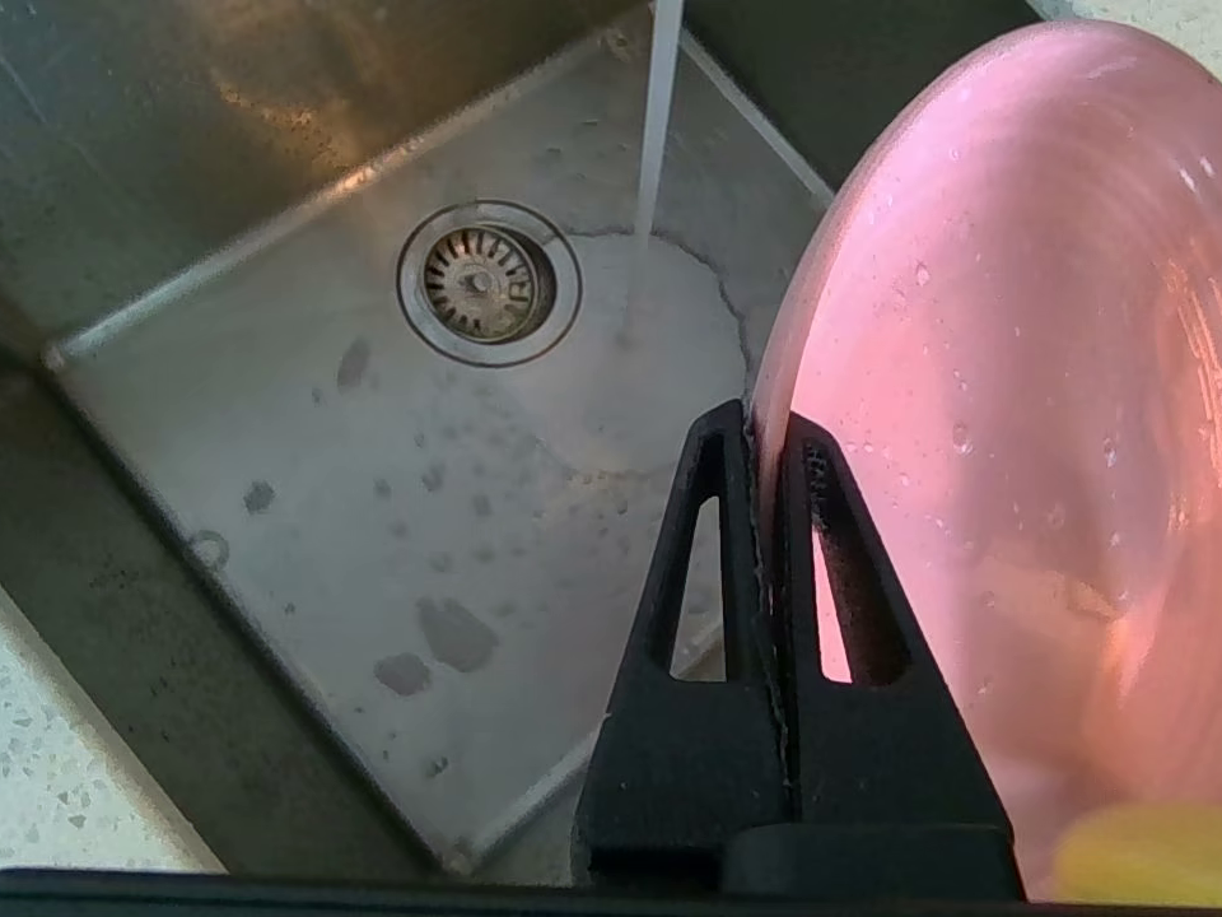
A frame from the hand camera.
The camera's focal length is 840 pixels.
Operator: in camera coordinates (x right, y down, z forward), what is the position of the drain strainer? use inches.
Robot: [-4.8, -5.1, 21.7]
